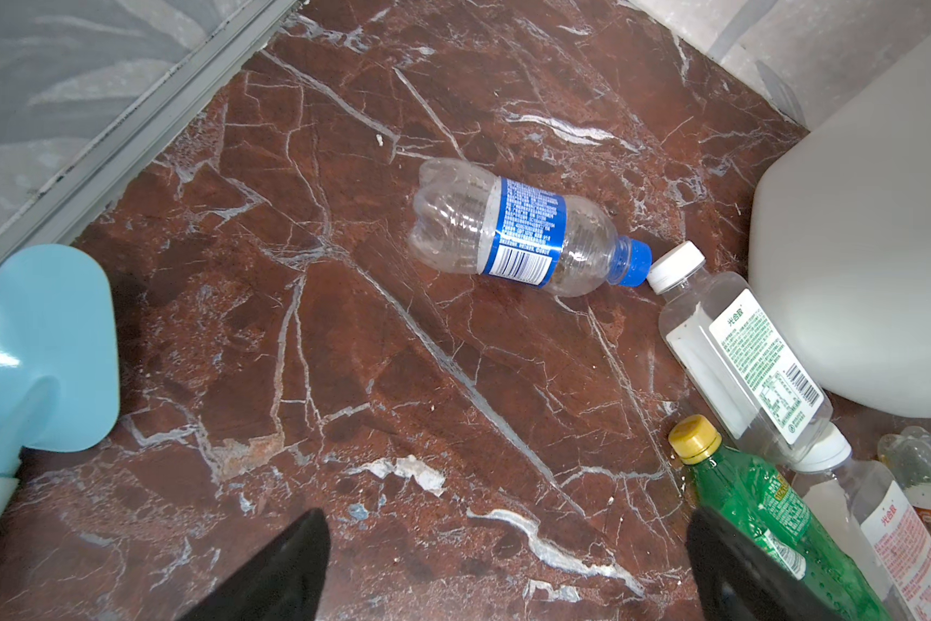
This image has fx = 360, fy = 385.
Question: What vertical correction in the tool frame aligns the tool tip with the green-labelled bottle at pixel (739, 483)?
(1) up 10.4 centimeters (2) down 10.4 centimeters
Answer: (2)

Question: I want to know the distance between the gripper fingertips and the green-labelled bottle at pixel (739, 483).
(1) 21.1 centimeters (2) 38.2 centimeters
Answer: (1)

